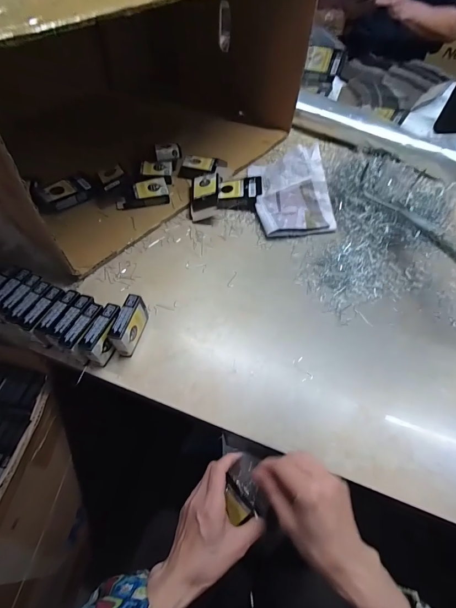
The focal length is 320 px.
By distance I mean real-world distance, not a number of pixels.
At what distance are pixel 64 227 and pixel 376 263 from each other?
1.858 feet

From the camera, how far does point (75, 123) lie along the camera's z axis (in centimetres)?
69.0

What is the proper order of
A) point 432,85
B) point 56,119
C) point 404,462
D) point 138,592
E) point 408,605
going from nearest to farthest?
point 408,605, point 138,592, point 404,462, point 56,119, point 432,85

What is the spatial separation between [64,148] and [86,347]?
1.537 ft

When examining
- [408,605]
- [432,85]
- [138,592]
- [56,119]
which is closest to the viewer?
[408,605]

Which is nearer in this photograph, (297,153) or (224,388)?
(224,388)

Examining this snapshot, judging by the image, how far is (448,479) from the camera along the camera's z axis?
14.75 inches

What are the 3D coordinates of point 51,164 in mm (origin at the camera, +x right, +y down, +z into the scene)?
(-347, -272, 661)

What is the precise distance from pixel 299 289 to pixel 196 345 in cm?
19.9

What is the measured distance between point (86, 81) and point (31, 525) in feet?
2.67

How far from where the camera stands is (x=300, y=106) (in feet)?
2.55

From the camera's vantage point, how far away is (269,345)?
481mm

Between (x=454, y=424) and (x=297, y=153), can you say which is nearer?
(x=454, y=424)

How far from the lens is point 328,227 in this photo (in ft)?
2.02

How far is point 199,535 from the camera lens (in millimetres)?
325

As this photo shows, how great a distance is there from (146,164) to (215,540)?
654 mm

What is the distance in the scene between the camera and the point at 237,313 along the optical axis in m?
0.51

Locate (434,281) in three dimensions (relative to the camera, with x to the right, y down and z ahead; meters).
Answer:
(0.366, -0.039, 0.556)

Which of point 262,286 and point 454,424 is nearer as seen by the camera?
point 454,424

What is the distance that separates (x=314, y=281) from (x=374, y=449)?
0.28 meters

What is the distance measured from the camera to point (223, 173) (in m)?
0.69

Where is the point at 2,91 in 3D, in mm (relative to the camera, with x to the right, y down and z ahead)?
(-353, -332, 536)

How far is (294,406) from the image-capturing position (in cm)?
42.8
